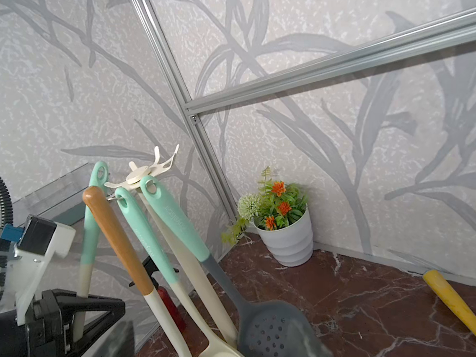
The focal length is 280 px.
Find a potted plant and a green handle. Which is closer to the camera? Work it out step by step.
Potted plant: at (274, 209), depth ≈ 62.7 cm
Green handle: at (162, 203), depth ≈ 26.8 cm
Compare the depths: 26.8 < 62.7
Answer: green handle
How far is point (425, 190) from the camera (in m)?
0.48
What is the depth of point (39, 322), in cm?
25.4
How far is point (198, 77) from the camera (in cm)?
73.3
